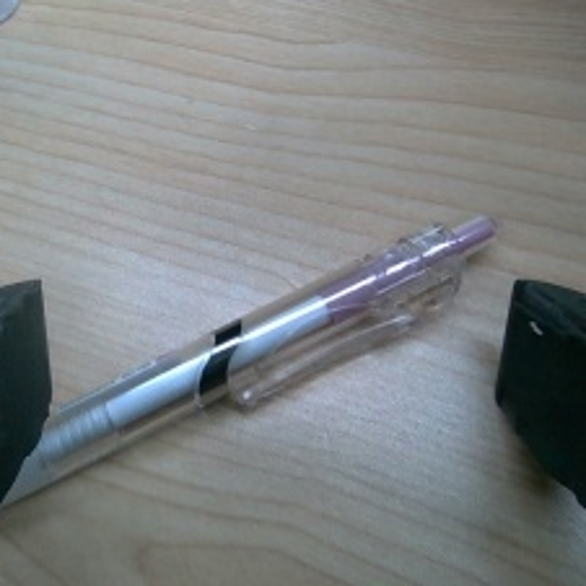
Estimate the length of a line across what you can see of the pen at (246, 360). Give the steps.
True size ≈ 1.6 cm
Edges: (229, 323), (265, 400)
Size in the image = √((265 - 229)² + (400 - 323)²) = 85 px
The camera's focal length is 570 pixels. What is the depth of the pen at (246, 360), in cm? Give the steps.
Depth = focal length × true size / size in the image = 570 × 1.6 / 85 = 10.7 cm
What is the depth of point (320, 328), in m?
0.109
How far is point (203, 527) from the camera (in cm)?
9.7
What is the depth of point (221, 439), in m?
0.104
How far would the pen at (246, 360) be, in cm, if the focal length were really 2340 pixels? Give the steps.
Depth = focal length × true size / size in the image = 2340 × 1.6 / 85 = 44.0 cm
